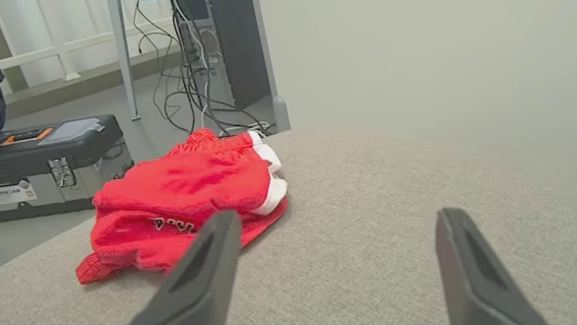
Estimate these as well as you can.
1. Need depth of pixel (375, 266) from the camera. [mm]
About 318mm.
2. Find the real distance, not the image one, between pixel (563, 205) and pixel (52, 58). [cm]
That's roughly 283.3cm.
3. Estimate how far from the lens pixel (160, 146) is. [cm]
The camera is 180.0cm from pixel (160, 146).
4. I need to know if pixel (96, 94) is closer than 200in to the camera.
yes
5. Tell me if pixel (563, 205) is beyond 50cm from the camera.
no
